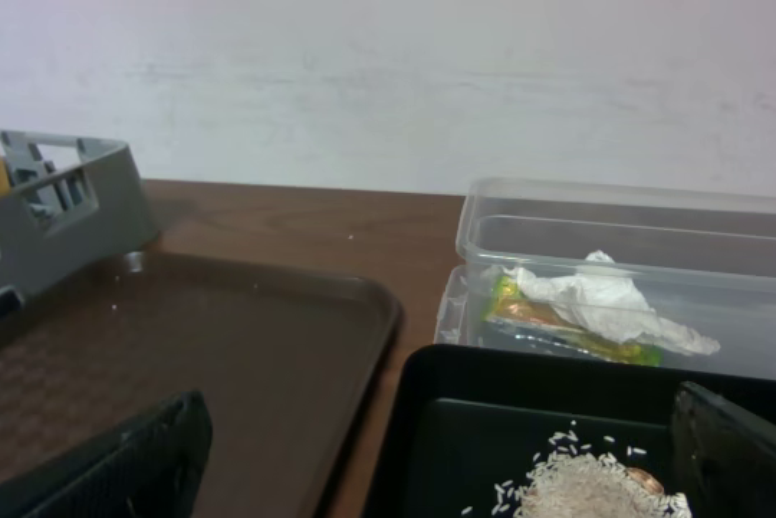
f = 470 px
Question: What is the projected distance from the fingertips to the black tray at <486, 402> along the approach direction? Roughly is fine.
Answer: 17 cm

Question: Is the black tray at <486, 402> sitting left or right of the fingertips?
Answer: Right

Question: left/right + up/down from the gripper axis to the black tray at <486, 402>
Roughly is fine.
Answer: 4 cm right; 15 cm down

